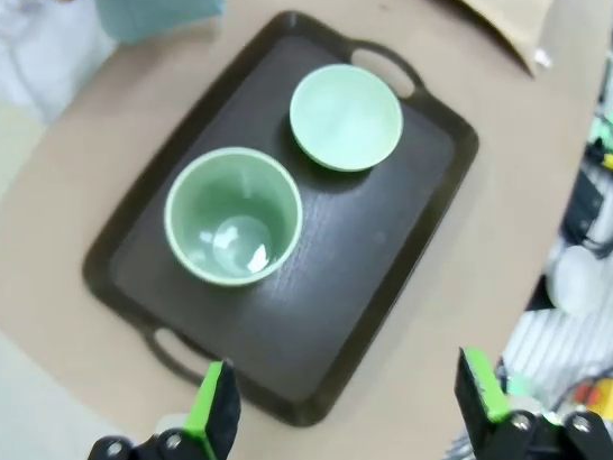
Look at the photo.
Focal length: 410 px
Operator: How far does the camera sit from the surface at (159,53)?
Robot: roughly 17.3 inches
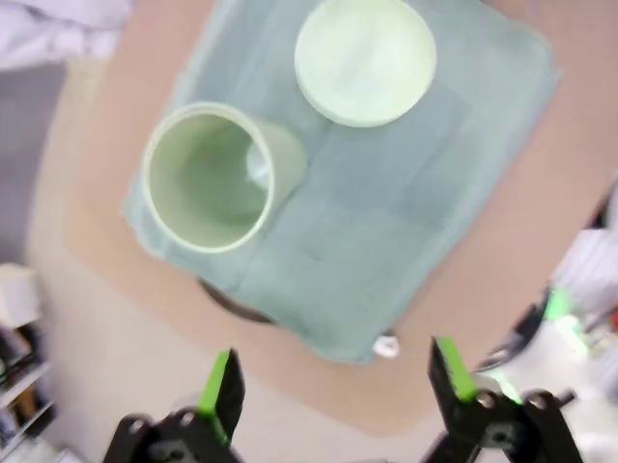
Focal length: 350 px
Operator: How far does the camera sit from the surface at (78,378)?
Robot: roughly 72.4 inches
